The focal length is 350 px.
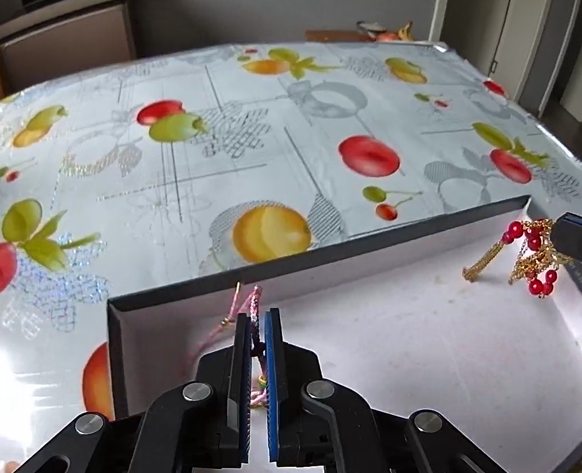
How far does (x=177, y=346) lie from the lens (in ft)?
0.58

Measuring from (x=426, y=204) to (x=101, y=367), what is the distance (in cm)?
25.6

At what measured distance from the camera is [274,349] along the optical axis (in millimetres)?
92

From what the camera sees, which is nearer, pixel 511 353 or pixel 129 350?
pixel 129 350

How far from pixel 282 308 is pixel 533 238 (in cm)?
14.9

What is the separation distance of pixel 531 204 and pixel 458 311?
107mm

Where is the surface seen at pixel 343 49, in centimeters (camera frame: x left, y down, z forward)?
(-8.3, -27.8, 46.3)

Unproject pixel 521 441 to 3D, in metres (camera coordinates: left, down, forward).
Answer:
(-0.141, 0.119, 0.145)

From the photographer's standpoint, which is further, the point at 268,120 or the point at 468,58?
the point at 468,58

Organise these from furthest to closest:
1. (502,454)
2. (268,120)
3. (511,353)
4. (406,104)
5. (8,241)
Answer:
(406,104) > (268,120) > (8,241) > (511,353) > (502,454)

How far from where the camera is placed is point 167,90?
0.36m

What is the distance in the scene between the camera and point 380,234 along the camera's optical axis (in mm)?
190

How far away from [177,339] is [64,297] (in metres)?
0.09

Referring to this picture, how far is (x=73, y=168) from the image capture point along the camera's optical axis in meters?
0.27

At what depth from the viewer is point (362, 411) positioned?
0.215ft

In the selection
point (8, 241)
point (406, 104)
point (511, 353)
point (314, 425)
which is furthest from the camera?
point (406, 104)

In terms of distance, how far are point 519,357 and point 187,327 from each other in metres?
0.21

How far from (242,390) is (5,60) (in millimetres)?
1064

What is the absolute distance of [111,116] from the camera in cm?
32.6

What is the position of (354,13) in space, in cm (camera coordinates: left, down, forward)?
(-28.1, -91.4, 120.8)

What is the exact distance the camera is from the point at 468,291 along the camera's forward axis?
21.0cm

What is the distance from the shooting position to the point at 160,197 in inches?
9.92

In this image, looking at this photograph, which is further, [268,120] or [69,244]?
[268,120]
